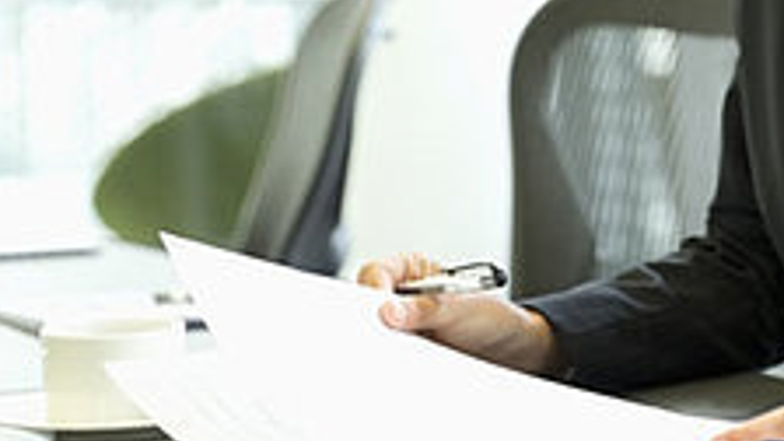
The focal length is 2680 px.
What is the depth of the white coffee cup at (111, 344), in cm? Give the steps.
Edges: (40, 340), (184, 340)
Physical size ≈ 8.8 cm
Size in pixels = 184 - 40 = 144 px
Distance = focal length * physical size / size in pixels = 2680 * 8.8 / 144 = 163.8 cm
